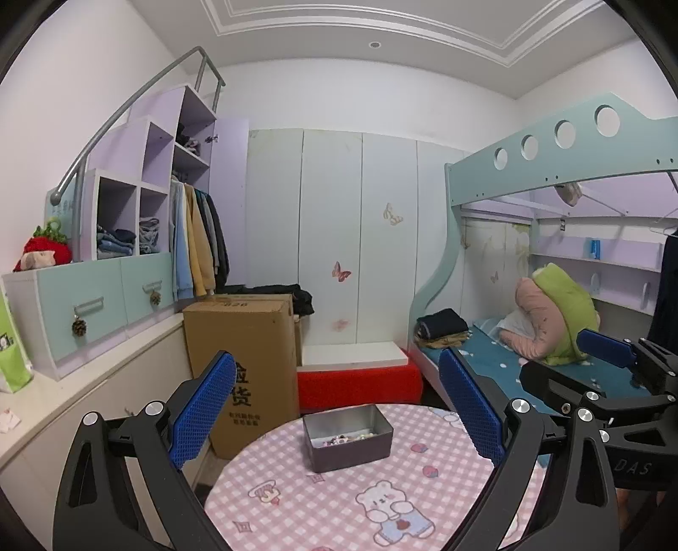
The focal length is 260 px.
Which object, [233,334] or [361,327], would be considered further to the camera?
[361,327]

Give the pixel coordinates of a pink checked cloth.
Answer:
(339, 508)

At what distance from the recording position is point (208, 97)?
1.42 m

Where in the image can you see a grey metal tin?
[347, 438]

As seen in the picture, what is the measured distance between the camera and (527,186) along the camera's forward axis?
0.89 meters

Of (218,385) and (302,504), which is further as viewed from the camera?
(302,504)

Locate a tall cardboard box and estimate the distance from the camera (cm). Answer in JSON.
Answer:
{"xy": [245, 364], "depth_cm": 100.2}

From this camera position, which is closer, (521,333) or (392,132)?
(521,333)

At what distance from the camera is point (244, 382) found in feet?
3.33

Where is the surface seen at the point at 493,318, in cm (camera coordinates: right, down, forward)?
(125.9, 28.3, 179.3)

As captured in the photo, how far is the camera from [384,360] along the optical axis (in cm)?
150.1

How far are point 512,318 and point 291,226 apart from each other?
1603 millimetres

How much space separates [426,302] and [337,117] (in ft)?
4.80

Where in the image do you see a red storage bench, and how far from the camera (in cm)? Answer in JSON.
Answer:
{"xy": [360, 385], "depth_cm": 145.2}

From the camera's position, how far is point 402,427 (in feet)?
1.57

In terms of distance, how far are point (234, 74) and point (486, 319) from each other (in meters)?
2.77

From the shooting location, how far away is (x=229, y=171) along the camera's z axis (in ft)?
4.88

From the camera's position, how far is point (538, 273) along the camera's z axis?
52.71 inches

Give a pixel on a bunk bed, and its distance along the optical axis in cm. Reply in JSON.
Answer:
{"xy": [494, 364], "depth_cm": 124.3}

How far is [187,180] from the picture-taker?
1.45 metres

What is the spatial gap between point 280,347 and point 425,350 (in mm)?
983

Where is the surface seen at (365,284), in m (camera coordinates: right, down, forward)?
(0.206, 0.012, 1.750)
